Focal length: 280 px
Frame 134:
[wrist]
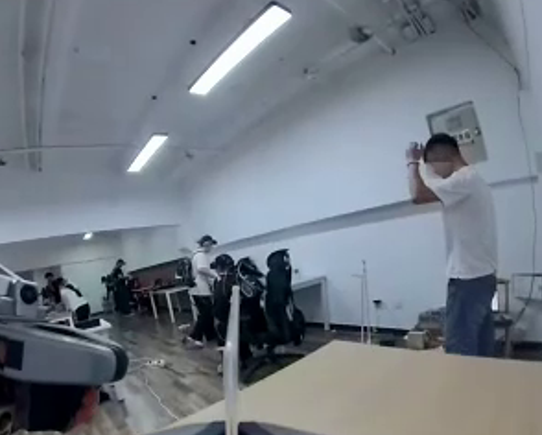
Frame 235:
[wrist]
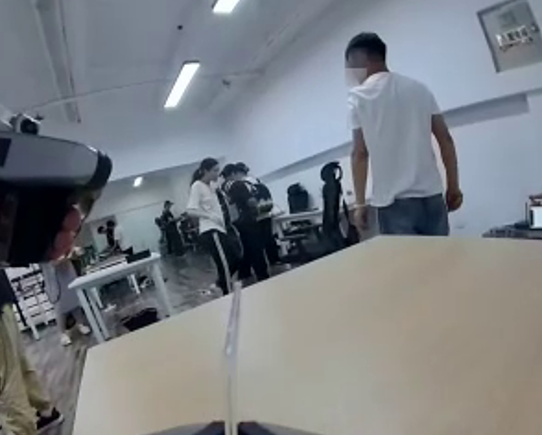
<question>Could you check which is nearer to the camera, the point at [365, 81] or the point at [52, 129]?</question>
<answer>The point at [365, 81] is nearer.</answer>
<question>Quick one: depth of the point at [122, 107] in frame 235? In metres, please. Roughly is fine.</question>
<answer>4.8 metres or so.</answer>
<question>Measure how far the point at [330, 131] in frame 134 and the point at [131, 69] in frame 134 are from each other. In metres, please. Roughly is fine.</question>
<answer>About 2.3 metres, straight-line.</answer>
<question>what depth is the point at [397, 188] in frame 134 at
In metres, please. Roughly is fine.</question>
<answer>The point at [397, 188] in frame 134 sits about 2.8 metres away.</answer>
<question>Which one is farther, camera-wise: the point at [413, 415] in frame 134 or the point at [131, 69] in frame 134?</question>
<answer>It's the point at [131, 69] in frame 134.</answer>
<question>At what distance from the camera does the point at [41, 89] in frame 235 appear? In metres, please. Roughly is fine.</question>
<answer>Around 3.2 metres.</answer>
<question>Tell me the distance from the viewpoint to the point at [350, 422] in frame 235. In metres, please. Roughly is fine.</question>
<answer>Roughly 0.2 metres from the viewpoint.</answer>
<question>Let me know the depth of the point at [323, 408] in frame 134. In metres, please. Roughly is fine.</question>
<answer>Around 0.6 metres.</answer>
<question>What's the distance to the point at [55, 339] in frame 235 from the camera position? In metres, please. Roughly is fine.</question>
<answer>I'd estimate 2.7 metres.</answer>
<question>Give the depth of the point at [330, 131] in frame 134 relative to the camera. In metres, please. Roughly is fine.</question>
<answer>The camera is 3.3 metres from the point at [330, 131] in frame 134.</answer>
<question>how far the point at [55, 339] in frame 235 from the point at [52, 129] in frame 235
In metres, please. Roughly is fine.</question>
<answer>They're about 3.7 metres apart.</answer>
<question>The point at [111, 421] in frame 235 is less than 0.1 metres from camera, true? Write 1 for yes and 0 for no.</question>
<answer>0</answer>
